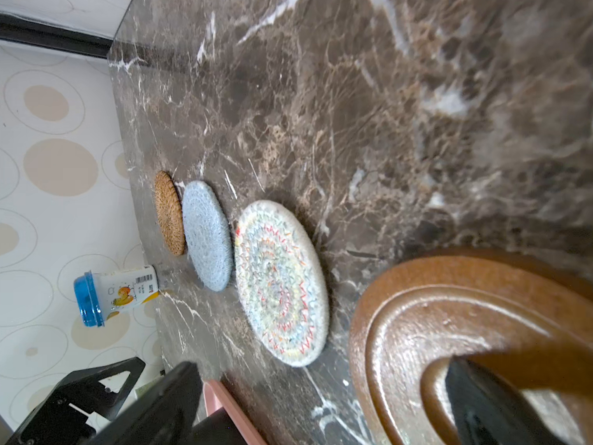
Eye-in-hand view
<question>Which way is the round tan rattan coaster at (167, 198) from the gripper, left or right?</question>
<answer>It's left for the round tan rattan coaster at (167, 198).</answer>
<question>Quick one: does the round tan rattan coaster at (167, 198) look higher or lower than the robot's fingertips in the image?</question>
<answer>In the image, the round tan rattan coaster at (167, 198) appears higher than the robot's fingertips.</answer>
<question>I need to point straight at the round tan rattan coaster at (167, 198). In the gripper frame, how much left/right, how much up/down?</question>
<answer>To line the gripper up with the round tan rattan coaster at (167, 198) in its own frame, it should move 196 millimetres to the left and 35 millimetres down.</answer>
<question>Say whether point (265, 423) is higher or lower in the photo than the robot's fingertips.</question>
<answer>Point (265, 423) is lower in the photo.</answer>
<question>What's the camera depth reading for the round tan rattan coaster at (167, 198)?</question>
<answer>It's 334 millimetres away.</answer>
